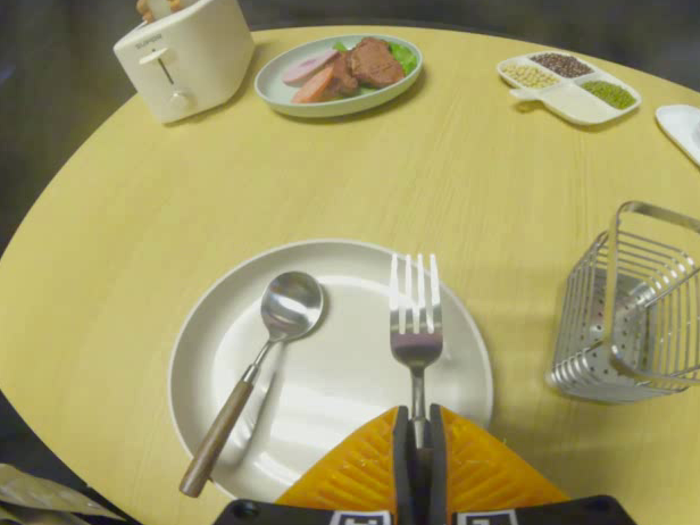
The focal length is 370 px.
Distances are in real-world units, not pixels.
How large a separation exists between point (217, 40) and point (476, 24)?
452 mm

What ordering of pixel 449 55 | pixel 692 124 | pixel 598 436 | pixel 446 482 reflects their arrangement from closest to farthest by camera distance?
1. pixel 446 482
2. pixel 598 436
3. pixel 692 124
4. pixel 449 55

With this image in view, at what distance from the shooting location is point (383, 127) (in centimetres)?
38.0

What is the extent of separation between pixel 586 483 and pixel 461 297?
0.190m

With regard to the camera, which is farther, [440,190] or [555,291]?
[440,190]

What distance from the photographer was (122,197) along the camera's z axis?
422mm

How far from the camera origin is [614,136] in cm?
31.7

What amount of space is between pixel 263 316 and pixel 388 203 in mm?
155

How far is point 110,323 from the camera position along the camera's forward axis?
32.3 centimetres

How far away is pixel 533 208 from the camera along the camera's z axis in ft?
0.969

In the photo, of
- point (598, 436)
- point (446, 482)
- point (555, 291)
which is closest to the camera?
point (446, 482)

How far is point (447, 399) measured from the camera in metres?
0.221

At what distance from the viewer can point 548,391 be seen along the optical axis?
21.6 cm

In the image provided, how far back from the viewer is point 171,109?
0.441m

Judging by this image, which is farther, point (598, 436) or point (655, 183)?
point (655, 183)

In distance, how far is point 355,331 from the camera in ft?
0.863

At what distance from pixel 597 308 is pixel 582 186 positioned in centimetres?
17.8

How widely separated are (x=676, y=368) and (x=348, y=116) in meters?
0.435

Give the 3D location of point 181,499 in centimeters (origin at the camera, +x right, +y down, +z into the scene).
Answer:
(-15.5, 21.9, 22.3)

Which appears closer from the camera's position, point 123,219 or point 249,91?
point 123,219

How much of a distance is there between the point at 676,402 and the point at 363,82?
49.3cm

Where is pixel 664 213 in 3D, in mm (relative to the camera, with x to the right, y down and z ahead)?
(171, -33, 150)

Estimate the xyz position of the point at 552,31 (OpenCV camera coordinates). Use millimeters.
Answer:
(324, -472, 456)
